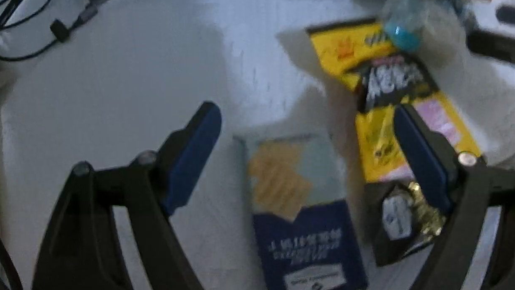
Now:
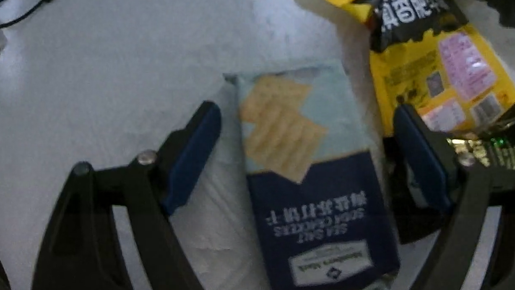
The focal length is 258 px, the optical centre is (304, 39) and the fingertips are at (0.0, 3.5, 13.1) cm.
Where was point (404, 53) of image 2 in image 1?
[384, 115]
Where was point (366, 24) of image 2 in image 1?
[355, 91]
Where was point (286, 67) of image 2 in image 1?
[283, 133]
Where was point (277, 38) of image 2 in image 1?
[276, 105]
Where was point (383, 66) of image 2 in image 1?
[367, 125]
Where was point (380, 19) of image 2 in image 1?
[366, 88]
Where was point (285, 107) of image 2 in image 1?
[282, 165]
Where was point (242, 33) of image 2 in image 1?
[246, 98]
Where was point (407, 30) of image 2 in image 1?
[386, 98]
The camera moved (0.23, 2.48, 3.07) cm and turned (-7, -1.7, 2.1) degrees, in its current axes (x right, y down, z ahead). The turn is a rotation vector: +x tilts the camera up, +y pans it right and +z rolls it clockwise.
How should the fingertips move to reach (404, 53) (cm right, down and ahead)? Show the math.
Match in image 1: (384, 115)
Lens distortion: too large to triangulate
Estimated depth ≈ 13.0 cm
Right of the camera ≈ 5.3 cm
Down from the camera ≈ 0.8 cm
Offset = (right, down, depth) - fingertips = (5.3, 0.8, 13.0) - (0.0, 3.5, 13.1) = (5.3, -2.7, -0.1) cm
Between the fingers? no
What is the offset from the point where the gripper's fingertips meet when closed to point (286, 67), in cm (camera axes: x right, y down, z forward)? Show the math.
Match in image 1: (283, 133)
Lens distortion: too large to triangulate
Estimated depth ≈ 11.8 cm
Right of the camera = (x - centre x) × depth / focal length = (286 - 304) × 11.8 / 258 = -0.8 cm
Down from the camera = (y - centre y) × depth / focal length = (67 - 39) × 11.8 / 258 = 1.3 cm
Offset = (right, down, depth) - fingertips = (-0.8, 1.3, 11.8) - (0.0, 3.5, 13.1) = (-0.8, -2.2, -1.3) cm
Between the fingers? no
